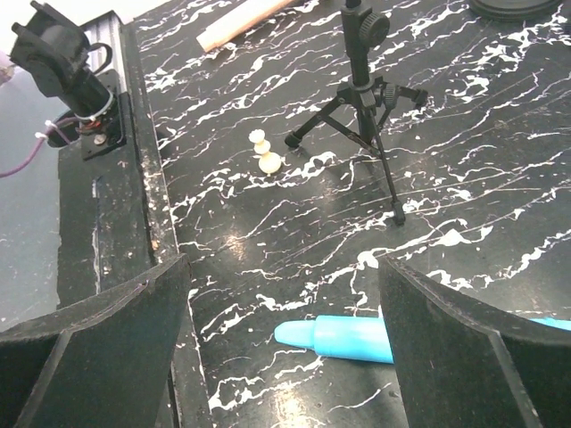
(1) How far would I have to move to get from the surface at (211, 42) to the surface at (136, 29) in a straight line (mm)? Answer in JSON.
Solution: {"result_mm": 223}
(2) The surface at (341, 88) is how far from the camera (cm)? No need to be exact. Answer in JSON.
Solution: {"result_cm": 31}
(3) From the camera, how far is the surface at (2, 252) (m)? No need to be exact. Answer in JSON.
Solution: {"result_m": 0.46}
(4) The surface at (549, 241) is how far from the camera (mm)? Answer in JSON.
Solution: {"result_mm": 290}
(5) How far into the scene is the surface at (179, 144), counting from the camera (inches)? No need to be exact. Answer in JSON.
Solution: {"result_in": 19}
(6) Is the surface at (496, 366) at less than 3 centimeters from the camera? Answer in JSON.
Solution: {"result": false}
